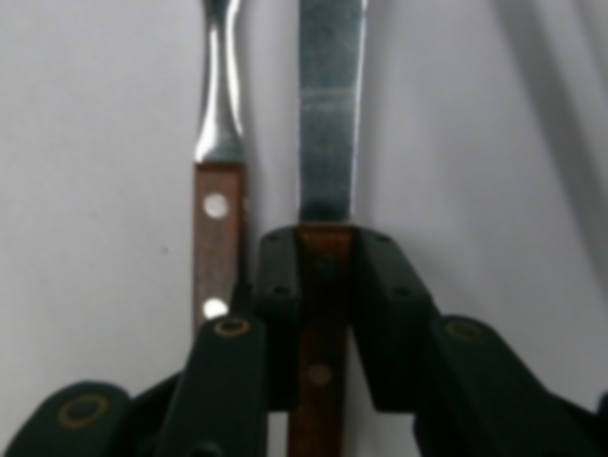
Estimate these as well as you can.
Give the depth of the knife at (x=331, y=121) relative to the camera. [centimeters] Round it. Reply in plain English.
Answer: It's about 9 centimetres away.
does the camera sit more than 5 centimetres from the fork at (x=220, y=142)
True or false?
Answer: True.
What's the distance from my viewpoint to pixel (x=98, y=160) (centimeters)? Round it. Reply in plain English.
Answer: I'd say 11 centimetres.
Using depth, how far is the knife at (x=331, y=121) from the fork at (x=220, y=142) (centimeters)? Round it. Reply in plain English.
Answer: Close to 3 centimetres.
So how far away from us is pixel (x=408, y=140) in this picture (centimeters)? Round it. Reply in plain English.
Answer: Roughly 11 centimetres.
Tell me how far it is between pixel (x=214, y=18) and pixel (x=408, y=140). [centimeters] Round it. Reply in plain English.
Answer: Straight line: 6 centimetres.
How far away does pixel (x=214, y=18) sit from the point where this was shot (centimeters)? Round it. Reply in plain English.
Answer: Close to 10 centimetres.
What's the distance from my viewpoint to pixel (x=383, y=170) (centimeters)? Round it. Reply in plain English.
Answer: The camera is 11 centimetres from pixel (x=383, y=170).
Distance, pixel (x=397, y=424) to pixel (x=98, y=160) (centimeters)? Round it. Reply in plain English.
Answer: About 11 centimetres, straight-line.
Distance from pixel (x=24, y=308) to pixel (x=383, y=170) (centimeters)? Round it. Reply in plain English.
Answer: Just about 11 centimetres.
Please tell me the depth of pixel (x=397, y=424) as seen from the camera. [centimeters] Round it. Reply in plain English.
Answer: The depth is 12 centimetres.
